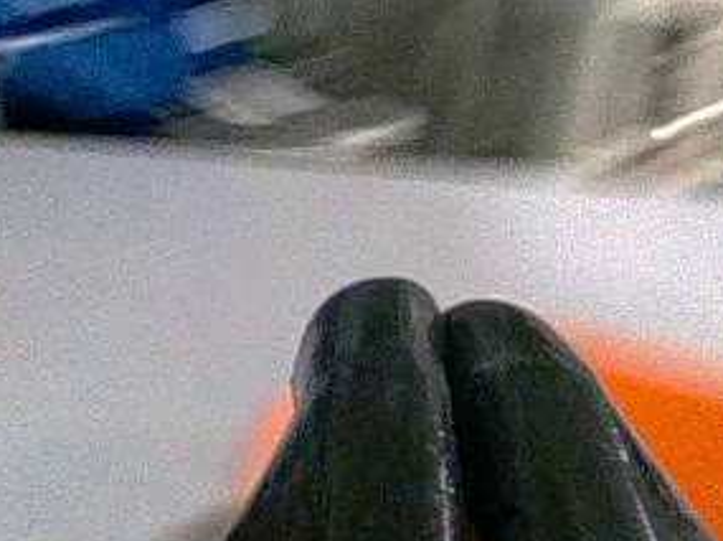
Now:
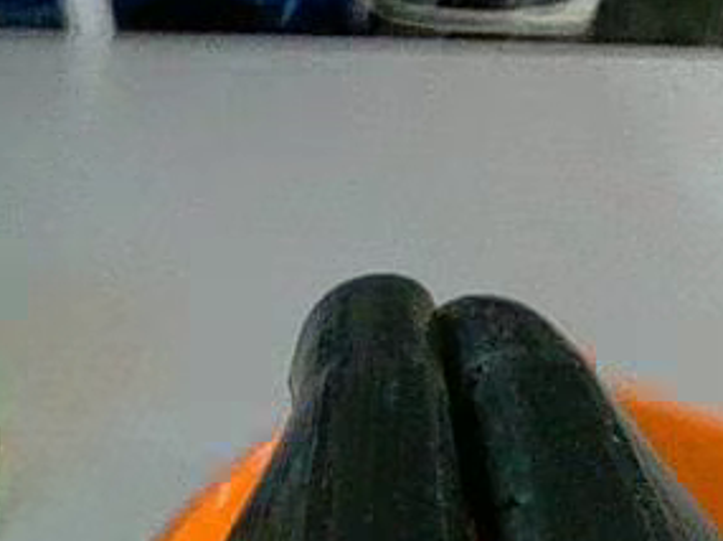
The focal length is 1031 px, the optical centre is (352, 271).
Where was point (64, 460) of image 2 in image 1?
[83, 435]
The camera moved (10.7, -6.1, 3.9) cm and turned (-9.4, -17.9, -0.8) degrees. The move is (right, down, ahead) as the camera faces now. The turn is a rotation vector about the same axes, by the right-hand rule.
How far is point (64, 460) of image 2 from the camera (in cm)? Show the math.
Match in image 1: (83, 435)
Lens distortion: small
Corrected for the turn = (83, 435) rotated by (9.4, 17.9, 0.8) degrees = (412, 259)
Disparity in x = 412 - 64 = 348 px
Pixels from centre = 412 - 352 = 60 px
Depth = (focal length · move right - pixels from centre · move ahead) / disparity = (1031 · 10.7 - 60 · 3.9) / 348 = (11031.7 - 234) / 348 = 10797.7 / 348 = 31.0 cm
